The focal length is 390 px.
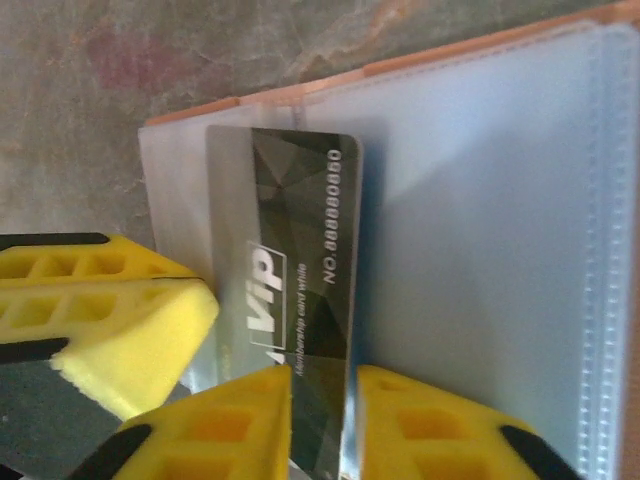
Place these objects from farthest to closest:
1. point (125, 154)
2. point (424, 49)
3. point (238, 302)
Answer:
point (125, 154)
point (238, 302)
point (424, 49)

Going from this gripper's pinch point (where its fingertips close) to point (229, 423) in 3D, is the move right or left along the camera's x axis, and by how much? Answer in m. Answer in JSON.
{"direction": "left", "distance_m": 0.018}

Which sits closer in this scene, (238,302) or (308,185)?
(308,185)

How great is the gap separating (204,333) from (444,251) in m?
0.07

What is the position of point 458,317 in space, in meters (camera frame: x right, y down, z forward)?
(0.026, 0.015, 0.074)

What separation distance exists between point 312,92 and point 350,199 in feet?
0.12

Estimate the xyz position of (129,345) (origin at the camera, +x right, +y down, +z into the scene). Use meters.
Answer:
(-0.047, 0.027, 0.095)

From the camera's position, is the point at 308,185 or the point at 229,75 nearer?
the point at 308,185

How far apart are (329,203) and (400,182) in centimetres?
1.5

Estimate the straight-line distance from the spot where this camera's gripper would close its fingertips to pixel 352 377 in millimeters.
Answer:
7

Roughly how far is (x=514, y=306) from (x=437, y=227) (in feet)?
0.06

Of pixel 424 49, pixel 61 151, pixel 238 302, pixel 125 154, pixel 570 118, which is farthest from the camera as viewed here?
pixel 61 151

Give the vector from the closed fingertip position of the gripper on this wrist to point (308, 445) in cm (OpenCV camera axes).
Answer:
(-0.4, 1.5, 0.0)

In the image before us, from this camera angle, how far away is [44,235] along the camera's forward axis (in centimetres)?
12.1

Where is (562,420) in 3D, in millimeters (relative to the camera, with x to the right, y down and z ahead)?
(40, 31, 66)

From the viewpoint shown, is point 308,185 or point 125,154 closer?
point 308,185

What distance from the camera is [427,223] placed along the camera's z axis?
75 mm

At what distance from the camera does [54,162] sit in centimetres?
24.6

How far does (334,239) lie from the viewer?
0.08 m

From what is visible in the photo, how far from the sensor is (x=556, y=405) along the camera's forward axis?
66 mm

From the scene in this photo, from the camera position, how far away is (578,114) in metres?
0.06

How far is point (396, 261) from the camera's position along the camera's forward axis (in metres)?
0.08

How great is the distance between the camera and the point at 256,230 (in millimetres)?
95

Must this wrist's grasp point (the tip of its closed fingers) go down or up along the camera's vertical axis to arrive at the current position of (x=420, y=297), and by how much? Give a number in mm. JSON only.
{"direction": "up", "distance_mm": 23}

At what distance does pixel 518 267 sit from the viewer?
0.07 m

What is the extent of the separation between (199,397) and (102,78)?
0.17m

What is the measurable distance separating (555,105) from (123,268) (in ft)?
0.38
